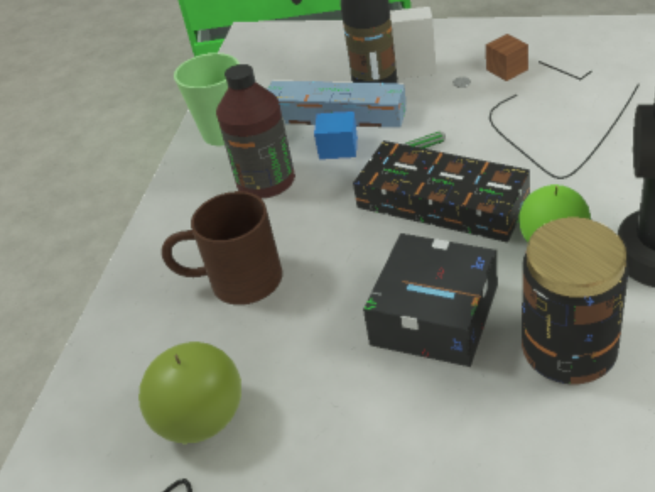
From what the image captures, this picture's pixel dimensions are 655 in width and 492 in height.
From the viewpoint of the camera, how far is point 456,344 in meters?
0.726

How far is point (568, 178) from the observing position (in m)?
0.903

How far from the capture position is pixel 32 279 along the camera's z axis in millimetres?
2116

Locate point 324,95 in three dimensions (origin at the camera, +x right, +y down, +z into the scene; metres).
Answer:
(-0.002, -0.189, 1.023)

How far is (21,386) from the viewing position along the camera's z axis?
6.171 feet

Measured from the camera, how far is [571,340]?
664 millimetres

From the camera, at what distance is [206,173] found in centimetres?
100.5

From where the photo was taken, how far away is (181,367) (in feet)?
2.289

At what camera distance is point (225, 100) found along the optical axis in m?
0.891

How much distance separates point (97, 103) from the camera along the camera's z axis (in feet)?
8.723

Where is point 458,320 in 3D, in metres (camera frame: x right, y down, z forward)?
(0.115, 0.064, 0.715)

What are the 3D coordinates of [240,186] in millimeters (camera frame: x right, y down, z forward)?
(-97, -69, 958)

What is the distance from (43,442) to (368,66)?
0.547 m
